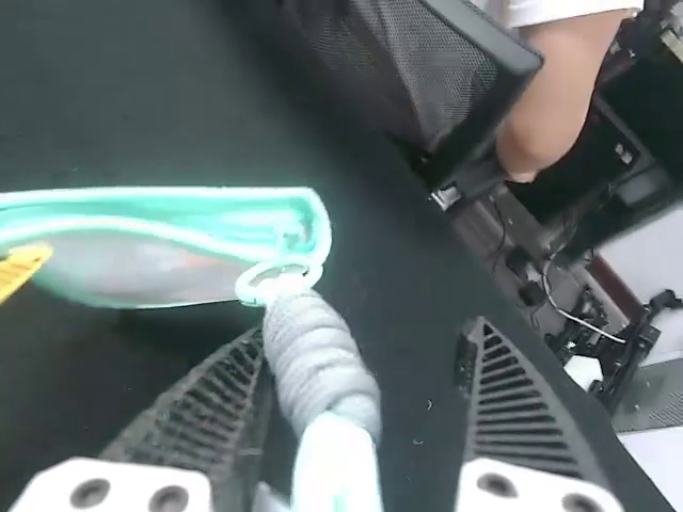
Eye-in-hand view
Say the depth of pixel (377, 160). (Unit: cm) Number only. 52.4
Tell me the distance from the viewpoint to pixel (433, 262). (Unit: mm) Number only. 490
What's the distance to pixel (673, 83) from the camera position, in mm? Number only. 1217
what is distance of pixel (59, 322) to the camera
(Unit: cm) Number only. 33.5
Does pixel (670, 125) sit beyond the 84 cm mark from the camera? yes
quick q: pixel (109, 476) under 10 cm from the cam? yes
